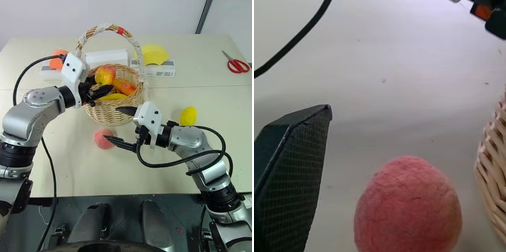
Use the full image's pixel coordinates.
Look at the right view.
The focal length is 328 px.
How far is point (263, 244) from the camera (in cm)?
5.9
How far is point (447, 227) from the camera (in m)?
0.167
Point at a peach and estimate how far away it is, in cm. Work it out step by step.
Location: (407, 216)
Edge pixels: (364, 191), (452, 248)
Span in the image = √((452 - 364)² + (248 - 191)²) = 105 px
Real span ≈ 5.4 cm
Distance from the camera = focal length · real span / span in the image = 328 · 5.4 / 105 = 16.9 cm
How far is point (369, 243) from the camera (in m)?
0.162
